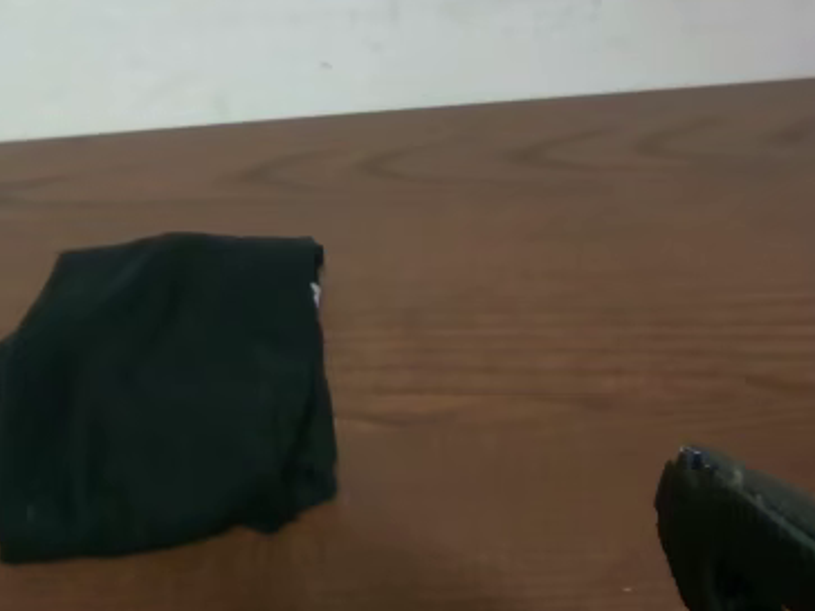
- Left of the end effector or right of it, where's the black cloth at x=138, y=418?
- Left
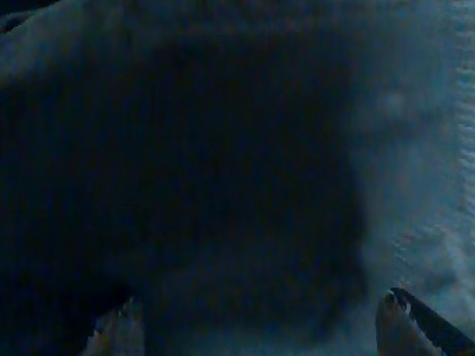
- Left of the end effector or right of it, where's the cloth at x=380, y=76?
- Right
